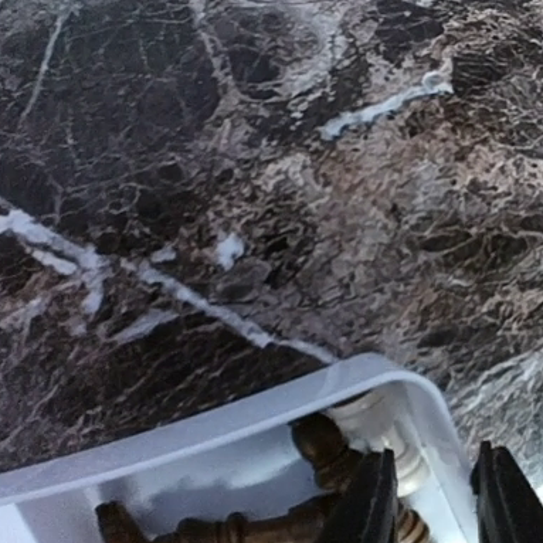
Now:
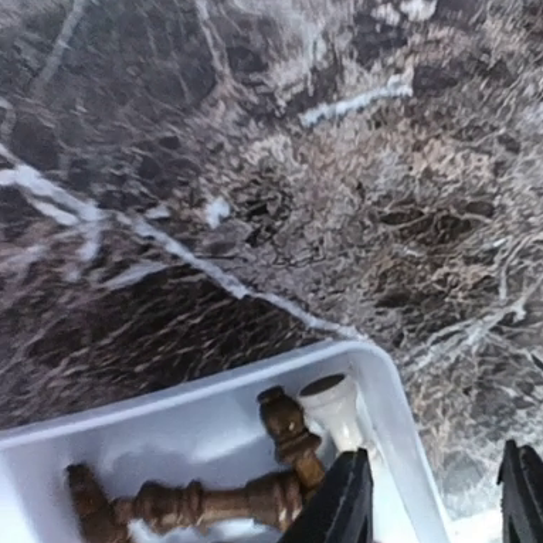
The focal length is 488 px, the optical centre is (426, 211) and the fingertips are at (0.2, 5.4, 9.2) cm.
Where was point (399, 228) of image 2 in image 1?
[442, 255]
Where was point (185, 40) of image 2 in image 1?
[180, 49]
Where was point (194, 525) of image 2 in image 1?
out of view
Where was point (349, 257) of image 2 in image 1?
[385, 293]
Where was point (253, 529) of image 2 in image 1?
out of view
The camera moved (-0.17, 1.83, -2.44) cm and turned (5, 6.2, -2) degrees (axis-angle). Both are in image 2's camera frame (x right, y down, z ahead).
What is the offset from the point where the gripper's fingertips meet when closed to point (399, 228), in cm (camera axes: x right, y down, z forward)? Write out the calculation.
Same point in image 1: (442, 255)
Lens distortion: small
Without the rotation = (442, 255) rotated by (-5, -6.2, 2) degrees = (387, 298)
Disparity in y = 298 − 228 = 70 px
Pixels from centre = 298 − 211 = 87 px
Depth = (focal length × move down − pixels from centre × move ahead) ÷ disparity = (488 × 1.83 − 87 × (-2.44)) ÷ 70 = (893.04 − (-212.28)) ÷ 70 = 1105.32 ÷ 70 = 15.8 cm
Right of the camera = (x − centre x) × depth ÷ focal length = (399 − 426) × 15.8 ÷ 488 = -0.9 cm
Down from the camera = (y − centre y) × depth ÷ focal length = (228 − 211) × 15.8 ÷ 488 = 0.6 cm
From the fingertips = (right, down, depth) − fingertips = (-0.9, 0.6, 15.8) − (0.2, 5.4, 9.2) = (-1.1, -4.8, 6.6) cm
Is that point where the fingertips would close? no
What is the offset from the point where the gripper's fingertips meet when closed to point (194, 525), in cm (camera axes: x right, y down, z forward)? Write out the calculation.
Same point in image 1: out of view, so can't triangulate
Estimated depth ≈ 10.5 cm
Right of the camera ≈ -6.4 cm
Down from the camera ≈ 8.7 cm
From the fingertips = (right, down, depth) − fingertips = (-6.4, 8.7, 10.5) − (0.2, 5.4, 9.2) = (-6.6, 3.3, 1.3) cm
Is that point where the fingertips would close? no
